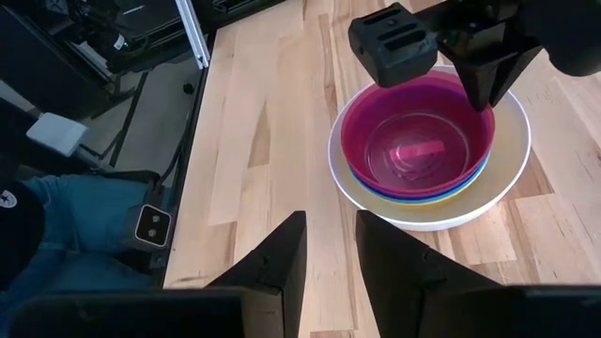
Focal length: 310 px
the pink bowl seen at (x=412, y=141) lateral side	right
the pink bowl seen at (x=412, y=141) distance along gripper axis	18 centimetres
